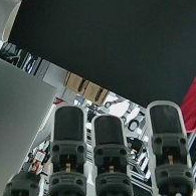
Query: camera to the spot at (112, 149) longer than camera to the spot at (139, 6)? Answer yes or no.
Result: no
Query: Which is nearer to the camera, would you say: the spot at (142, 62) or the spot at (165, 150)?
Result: spot at (165, 150)
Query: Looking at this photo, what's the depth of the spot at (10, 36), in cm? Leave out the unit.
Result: 78.7
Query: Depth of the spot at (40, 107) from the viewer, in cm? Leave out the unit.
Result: 82.3
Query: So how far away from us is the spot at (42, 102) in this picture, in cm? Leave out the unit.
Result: 82.3
